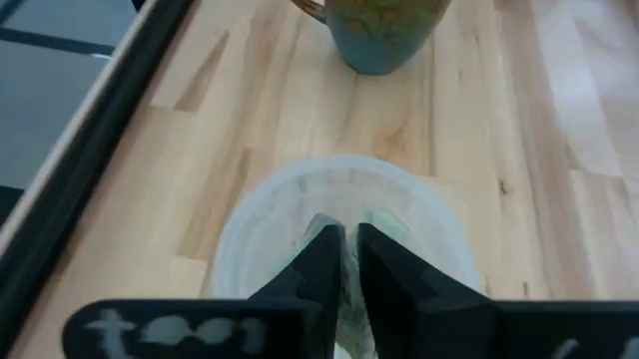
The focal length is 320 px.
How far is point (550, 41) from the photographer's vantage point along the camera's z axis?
0.35m

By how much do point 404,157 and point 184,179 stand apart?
0.18 m

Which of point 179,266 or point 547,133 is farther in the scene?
point 547,133

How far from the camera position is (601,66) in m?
0.34

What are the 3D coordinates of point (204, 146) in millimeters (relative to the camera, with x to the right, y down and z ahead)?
(-95, -30, 261)

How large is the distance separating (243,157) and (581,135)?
301 mm

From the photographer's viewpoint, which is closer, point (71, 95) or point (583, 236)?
point (583, 236)

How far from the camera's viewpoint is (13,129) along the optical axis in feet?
3.87

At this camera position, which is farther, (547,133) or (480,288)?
(547,133)

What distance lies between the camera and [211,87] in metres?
0.29

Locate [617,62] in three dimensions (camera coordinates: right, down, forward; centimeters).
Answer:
(31.3, -12.8, 33.9)

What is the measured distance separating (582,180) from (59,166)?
40.9 cm

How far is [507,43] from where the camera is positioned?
1.128 ft

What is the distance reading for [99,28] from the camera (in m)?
1.43

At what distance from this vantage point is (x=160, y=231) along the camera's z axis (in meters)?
0.23

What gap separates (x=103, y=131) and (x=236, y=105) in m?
0.10

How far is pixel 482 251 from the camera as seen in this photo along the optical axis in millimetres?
234

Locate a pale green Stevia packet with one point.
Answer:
(377,216)
